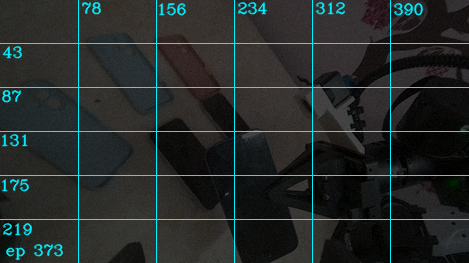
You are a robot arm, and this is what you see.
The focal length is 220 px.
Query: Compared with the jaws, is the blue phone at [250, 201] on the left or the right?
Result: right
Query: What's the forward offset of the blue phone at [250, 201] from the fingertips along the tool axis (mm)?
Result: 126 mm
